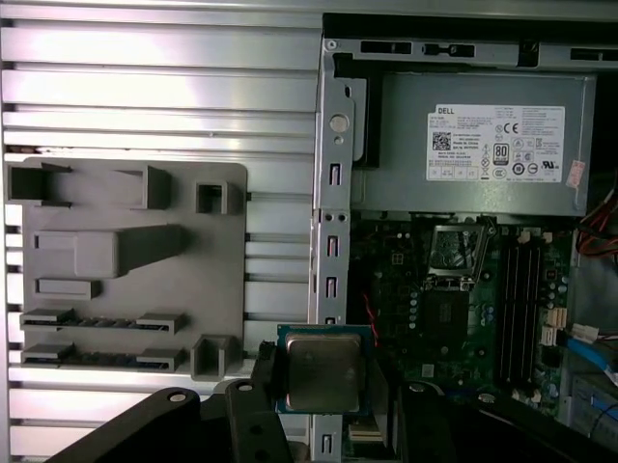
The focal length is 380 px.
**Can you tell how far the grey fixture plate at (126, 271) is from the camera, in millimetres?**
Roughly 250 mm.

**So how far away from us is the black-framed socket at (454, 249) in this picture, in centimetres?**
The black-framed socket at (454, 249) sits about 34.9 cm away.

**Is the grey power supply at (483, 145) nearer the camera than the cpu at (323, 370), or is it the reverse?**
That's the cpu.

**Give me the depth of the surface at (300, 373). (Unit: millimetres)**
The camera is 154 mm from the surface at (300, 373).

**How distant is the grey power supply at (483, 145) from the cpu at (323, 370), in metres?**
Somewhere around 0.153 m.

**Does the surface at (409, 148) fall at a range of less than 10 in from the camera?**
yes

